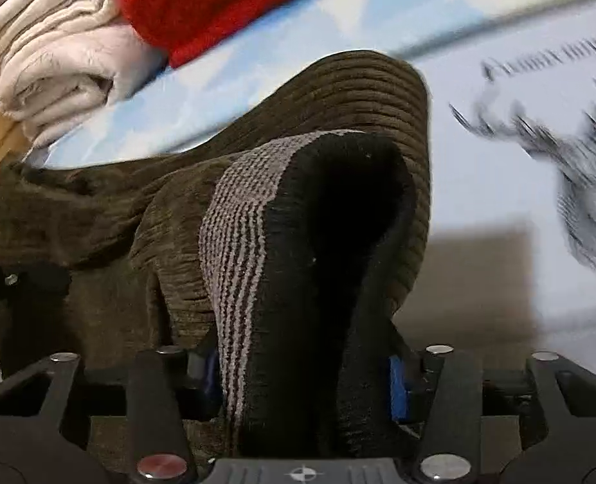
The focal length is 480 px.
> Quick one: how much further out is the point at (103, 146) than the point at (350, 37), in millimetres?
About 292 mm.
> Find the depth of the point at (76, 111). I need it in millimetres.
About 1050 mm.
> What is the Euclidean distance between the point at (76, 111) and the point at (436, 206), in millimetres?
About 997 mm.
